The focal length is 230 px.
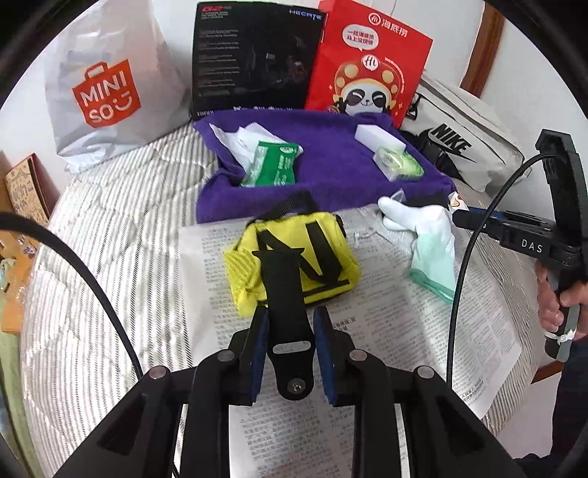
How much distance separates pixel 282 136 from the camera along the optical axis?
12.22 inches

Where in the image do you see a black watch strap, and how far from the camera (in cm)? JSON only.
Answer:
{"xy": [285, 279], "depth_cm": 13.1}

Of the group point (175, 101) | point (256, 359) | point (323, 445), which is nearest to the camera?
point (256, 359)

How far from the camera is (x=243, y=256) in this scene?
16.1cm

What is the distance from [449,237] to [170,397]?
26.3cm

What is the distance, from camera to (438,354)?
15.7cm

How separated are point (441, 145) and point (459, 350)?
432 mm

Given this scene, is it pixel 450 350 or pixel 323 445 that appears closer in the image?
pixel 323 445

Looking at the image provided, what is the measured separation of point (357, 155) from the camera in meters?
0.319

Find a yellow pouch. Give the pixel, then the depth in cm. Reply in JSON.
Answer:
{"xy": [331, 254], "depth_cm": 17.7}

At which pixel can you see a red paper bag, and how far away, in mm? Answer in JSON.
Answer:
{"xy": [368, 70], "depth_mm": 295}

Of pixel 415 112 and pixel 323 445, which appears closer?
pixel 323 445

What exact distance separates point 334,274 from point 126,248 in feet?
0.631

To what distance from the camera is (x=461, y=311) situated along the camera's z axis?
0.187 meters

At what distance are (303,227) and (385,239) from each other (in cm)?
10.0

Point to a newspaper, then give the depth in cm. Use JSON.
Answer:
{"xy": [404, 331], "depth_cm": 16.9}

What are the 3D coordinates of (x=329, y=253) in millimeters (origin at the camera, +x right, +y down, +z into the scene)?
(30, -1, 177)

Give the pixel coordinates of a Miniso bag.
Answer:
(107, 92)

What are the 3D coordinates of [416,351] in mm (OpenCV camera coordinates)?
(107, 82, 158)

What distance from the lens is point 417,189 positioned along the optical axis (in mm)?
247

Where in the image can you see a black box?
(254,59)

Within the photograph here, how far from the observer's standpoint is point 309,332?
116mm

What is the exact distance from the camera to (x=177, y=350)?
0.446 feet
